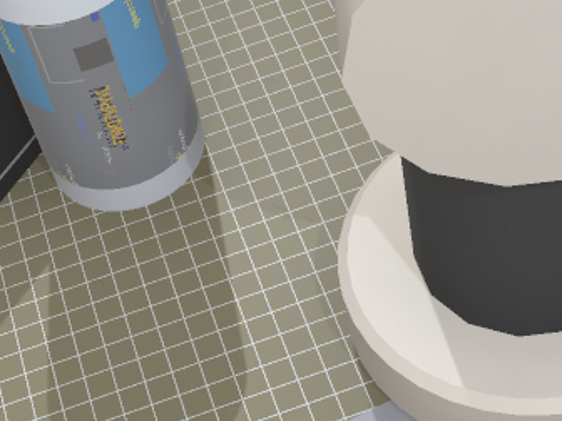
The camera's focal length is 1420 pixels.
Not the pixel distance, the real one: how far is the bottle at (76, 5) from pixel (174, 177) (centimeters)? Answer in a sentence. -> A string stretched from the bottle at (76, 5) to pixel (174, 177) would measure 11.2 cm.
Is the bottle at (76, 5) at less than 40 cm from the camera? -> No
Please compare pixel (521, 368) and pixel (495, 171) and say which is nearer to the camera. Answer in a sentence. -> Between pixel (521, 368) and pixel (495, 171), the one closer to the camera is pixel (495, 171).
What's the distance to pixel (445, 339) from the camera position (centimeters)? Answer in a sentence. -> The camera sees pixel (445, 339) at a depth of 49.3 cm.
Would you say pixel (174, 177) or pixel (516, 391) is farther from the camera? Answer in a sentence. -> Between pixel (516, 391) and pixel (174, 177), the one that lies farther from the camera is pixel (174, 177).
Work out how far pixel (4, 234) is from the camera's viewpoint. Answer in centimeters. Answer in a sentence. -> The camera depth at pixel (4, 234) is 59.8 cm.
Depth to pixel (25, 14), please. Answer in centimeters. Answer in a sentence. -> The camera depth at pixel (25, 14) is 50.6 cm.
